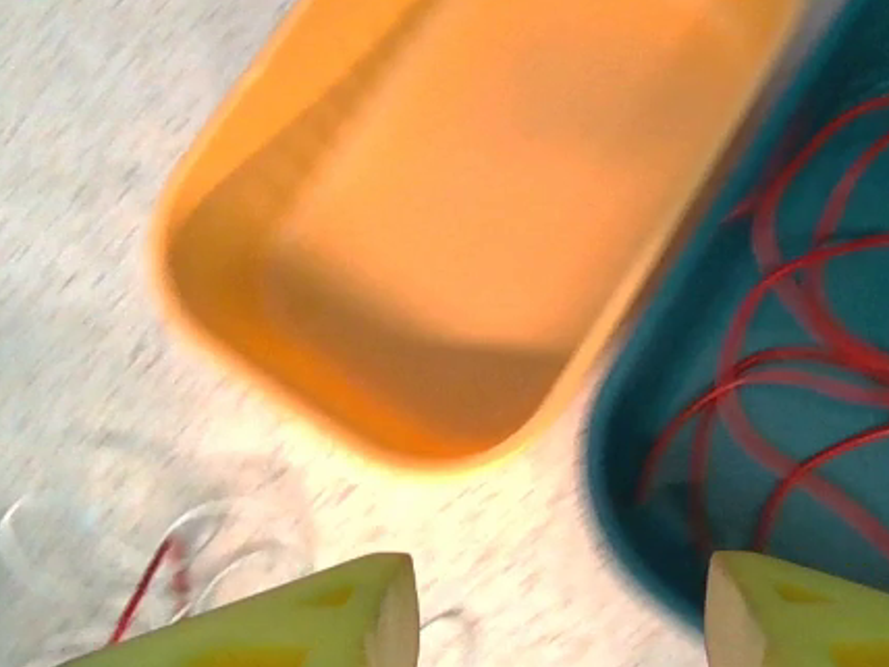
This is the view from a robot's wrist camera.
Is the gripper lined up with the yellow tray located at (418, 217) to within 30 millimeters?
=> no
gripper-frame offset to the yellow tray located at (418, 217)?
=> left 57 millimeters, down 50 millimeters, forward 250 millimeters
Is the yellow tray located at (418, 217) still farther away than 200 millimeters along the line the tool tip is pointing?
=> yes
